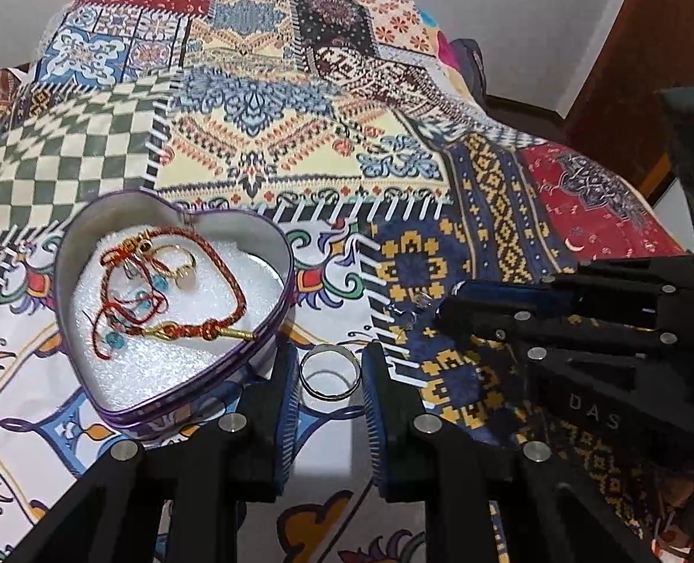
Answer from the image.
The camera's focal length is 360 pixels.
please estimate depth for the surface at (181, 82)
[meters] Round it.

About 0.21 m from the camera.

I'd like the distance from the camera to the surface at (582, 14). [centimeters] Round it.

Somewhere near 119 cm.

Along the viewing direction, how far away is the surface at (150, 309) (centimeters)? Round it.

Somewhere near 12 cm.

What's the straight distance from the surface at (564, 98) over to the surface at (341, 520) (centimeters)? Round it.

Around 239 cm.

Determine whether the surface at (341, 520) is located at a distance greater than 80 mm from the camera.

Yep

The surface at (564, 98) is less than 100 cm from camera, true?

Nope

